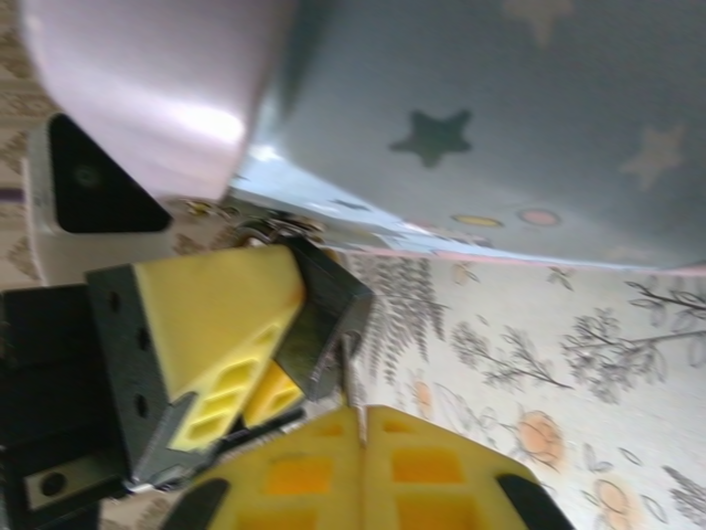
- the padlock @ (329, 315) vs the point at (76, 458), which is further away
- the point at (76, 458)
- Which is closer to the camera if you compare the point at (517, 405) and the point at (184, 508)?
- the point at (184, 508)
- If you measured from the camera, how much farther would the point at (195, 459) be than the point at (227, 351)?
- 2.7 centimetres
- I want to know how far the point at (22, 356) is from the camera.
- 12.0 centimetres
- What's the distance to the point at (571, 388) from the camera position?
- 12.6 centimetres
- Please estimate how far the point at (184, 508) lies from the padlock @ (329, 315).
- 4.9 centimetres
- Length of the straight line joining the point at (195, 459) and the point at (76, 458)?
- 3.6 centimetres
